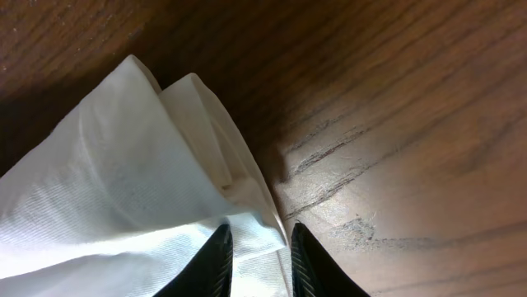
Prompt: Operator check: the white fabric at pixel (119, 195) left or right of TCP?
Options: right | left
Response: left

Prompt: As the gripper's camera sees it, which way, up or down, to aim at the white fabric?
Options: down | up
Response: up

